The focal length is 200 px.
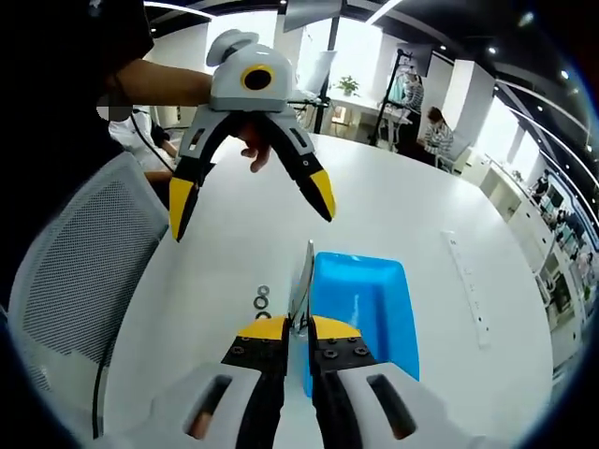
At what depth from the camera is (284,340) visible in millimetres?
81

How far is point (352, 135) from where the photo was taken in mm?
2607

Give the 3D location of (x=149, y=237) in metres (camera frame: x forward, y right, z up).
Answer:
(0.267, -0.260, -0.015)

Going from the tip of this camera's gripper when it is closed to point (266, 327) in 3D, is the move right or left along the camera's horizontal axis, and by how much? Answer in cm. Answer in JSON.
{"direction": "left", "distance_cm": 2.2}

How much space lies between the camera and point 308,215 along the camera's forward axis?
363 millimetres

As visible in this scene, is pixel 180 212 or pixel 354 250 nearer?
pixel 180 212

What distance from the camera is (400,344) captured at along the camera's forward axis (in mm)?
186

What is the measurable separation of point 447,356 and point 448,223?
363 mm

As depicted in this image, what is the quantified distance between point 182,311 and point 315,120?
981 millimetres

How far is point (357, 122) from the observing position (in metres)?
2.465

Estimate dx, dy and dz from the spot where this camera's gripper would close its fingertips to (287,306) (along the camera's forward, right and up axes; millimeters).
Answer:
(112, -20, -37)

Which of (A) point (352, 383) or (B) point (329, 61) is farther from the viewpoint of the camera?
(B) point (329, 61)

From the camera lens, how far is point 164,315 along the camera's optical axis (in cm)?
19.3

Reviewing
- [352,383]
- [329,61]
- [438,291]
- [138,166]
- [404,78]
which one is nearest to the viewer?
[352,383]

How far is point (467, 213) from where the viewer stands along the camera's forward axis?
491mm

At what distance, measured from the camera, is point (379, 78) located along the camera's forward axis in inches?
104.01

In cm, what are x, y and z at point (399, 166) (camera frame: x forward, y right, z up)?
(61.3, 34.7, 21.8)

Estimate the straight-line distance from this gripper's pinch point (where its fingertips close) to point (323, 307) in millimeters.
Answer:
125

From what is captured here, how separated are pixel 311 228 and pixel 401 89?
1795 millimetres

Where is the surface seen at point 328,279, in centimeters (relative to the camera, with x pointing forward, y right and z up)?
(26.4, 3.9, -6.9)

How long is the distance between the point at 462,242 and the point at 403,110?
73.28 inches

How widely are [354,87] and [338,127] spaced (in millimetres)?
782

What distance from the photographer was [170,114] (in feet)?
8.227

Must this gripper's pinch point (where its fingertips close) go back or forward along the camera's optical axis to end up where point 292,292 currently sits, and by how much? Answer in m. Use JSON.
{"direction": "forward", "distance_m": 0.127}

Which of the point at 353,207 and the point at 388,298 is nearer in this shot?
the point at 388,298

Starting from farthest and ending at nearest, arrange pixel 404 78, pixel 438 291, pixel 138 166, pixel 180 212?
pixel 404 78, pixel 438 291, pixel 138 166, pixel 180 212

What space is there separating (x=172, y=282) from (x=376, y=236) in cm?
34.9
